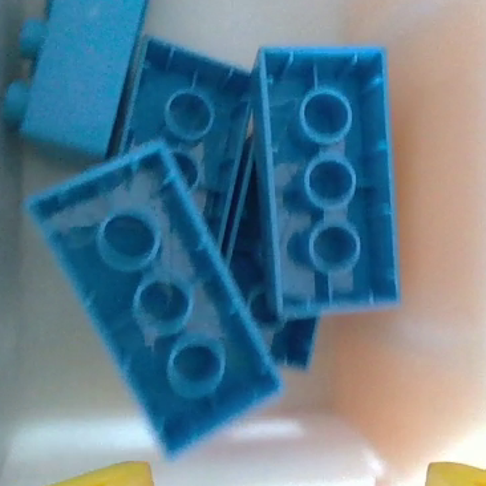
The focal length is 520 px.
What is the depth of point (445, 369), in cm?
12.3
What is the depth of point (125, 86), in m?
0.136
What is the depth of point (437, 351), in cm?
12.5
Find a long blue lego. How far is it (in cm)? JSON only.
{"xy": [79, 51], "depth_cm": 12.1}
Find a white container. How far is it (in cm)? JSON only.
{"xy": [15, 404], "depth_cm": 14.7}
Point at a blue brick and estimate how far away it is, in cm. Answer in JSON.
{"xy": [129, 238], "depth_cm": 11.5}
